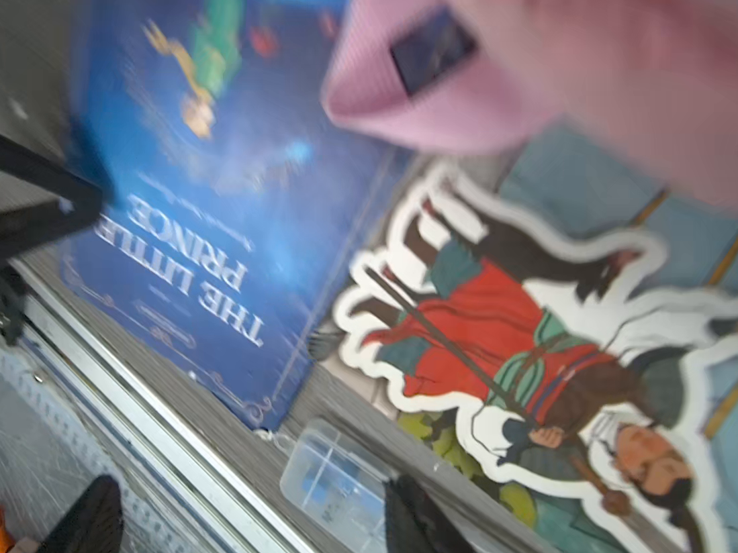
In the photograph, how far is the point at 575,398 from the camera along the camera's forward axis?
176mm

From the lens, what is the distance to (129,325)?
242 millimetres

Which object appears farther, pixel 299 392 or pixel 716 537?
pixel 299 392

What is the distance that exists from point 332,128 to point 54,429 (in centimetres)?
34.4

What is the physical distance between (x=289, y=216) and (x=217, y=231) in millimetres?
38

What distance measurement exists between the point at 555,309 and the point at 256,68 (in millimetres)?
127

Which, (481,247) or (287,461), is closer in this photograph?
(481,247)

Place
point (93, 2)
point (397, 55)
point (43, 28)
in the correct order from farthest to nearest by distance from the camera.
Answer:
point (43, 28), point (93, 2), point (397, 55)

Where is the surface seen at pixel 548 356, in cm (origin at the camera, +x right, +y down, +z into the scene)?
(5.8, 2.4, 17.3)

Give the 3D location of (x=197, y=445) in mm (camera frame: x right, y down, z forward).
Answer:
(-108, 98, 274)

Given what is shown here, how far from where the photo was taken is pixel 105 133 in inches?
7.49

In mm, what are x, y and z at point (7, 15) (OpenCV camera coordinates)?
(-195, -133, 200)

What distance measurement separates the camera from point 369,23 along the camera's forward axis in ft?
0.452

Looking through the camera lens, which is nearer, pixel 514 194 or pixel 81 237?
pixel 514 194

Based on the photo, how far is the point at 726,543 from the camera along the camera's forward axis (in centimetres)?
17.8

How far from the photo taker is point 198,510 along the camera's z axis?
29.8cm

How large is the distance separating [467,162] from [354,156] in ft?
0.121

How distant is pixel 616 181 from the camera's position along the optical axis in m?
0.146

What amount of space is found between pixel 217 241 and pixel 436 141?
0.105 m

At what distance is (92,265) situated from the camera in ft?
0.761

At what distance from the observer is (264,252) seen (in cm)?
18.7

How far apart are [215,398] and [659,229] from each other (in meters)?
0.212

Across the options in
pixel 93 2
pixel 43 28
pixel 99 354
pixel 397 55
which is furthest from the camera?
pixel 99 354
